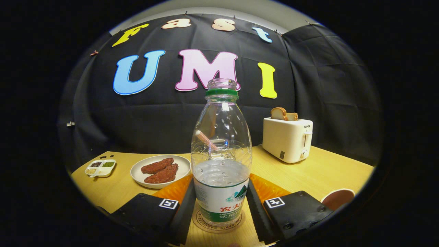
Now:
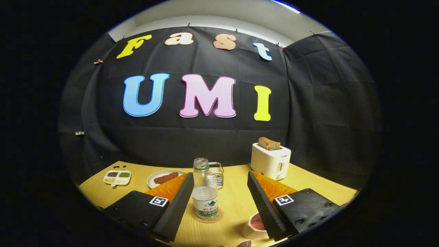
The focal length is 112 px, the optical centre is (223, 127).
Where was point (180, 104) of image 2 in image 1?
[176, 78]
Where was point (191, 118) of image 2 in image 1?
[189, 92]
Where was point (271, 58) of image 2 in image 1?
[271, 40]
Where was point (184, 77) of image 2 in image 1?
[181, 52]
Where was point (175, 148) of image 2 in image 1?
[171, 129]
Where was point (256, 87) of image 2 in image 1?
[259, 64]
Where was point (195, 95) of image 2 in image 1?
[193, 67]
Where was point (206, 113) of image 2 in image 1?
[206, 86]
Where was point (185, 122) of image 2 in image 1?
[182, 97]
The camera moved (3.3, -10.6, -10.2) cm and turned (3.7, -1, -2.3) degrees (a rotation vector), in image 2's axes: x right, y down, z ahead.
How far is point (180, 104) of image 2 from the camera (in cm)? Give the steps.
Match in image 1: (176, 78)
Lens distortion: too large to triangulate
Estimated depth ≈ 59.5 cm
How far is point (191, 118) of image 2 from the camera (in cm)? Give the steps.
Match in image 1: (189, 92)
Lens distortion: too large to triangulate
Estimated depth ≈ 61.6 cm
